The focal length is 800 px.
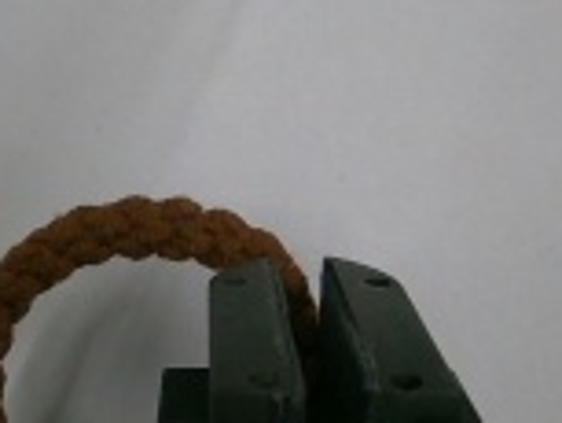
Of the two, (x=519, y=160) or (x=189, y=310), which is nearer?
(x=189, y=310)

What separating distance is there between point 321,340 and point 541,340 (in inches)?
2.18

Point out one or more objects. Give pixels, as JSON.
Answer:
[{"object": "brown braided ring", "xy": [56, 277]}]

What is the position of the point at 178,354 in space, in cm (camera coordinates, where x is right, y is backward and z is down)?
(-1.6, -12.4, 2.3)

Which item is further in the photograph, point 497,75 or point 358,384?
point 497,75

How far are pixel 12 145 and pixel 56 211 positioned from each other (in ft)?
0.047

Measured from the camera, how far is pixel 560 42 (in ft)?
0.516

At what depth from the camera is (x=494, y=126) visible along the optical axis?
0.488ft

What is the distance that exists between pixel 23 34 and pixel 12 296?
68 mm

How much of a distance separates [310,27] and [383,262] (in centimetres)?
4.6

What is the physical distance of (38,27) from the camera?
14.1 cm

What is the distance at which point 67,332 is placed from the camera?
0.407 feet

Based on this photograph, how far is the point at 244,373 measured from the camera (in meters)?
0.078

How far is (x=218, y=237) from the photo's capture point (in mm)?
98

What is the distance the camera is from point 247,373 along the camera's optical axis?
0.255ft

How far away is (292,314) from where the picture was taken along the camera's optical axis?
100mm

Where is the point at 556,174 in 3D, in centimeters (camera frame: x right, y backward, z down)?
(4.9, -14.8, -0.6)
